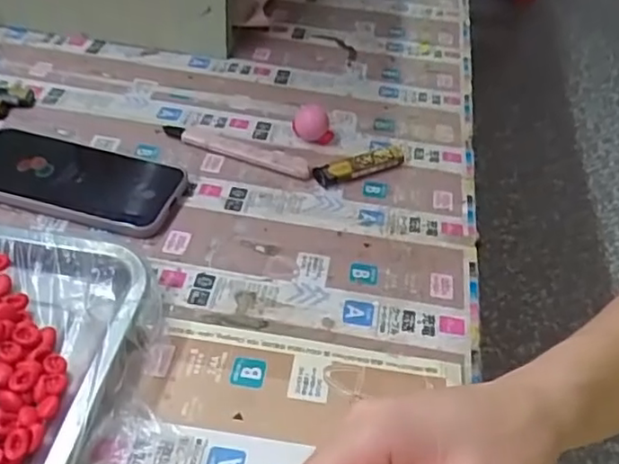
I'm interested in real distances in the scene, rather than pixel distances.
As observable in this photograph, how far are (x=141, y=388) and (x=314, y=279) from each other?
140 millimetres

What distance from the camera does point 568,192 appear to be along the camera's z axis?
179.8 cm

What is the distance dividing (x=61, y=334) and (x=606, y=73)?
235.0cm

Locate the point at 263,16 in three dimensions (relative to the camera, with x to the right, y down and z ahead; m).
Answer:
(-0.049, -0.232, 0.695)

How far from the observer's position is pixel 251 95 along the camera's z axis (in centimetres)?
61.5

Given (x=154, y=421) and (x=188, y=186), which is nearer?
(x=154, y=421)

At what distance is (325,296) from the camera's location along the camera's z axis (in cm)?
43.1

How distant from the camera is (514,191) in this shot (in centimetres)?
174.9

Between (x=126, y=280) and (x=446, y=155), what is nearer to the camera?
(x=126, y=280)

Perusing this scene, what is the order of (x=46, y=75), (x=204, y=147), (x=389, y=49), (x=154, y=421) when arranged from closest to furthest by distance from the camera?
(x=154, y=421) → (x=204, y=147) → (x=46, y=75) → (x=389, y=49)

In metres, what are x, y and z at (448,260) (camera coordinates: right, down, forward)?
(0.102, 0.021, 0.465)

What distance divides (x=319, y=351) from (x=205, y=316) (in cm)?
7.8

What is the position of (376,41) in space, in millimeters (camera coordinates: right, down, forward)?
(76, -213, 720)

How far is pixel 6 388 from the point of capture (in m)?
0.351

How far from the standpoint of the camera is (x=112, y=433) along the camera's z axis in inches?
13.40

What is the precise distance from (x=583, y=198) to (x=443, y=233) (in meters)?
1.473

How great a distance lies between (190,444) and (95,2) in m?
0.499

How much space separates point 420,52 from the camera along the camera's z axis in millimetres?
700

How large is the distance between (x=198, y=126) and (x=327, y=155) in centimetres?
11.9

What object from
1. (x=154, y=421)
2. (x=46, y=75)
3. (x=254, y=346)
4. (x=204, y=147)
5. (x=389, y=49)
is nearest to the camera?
(x=154, y=421)

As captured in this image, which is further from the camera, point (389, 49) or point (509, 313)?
point (509, 313)

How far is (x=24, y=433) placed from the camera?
0.327 meters

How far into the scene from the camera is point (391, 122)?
597 mm
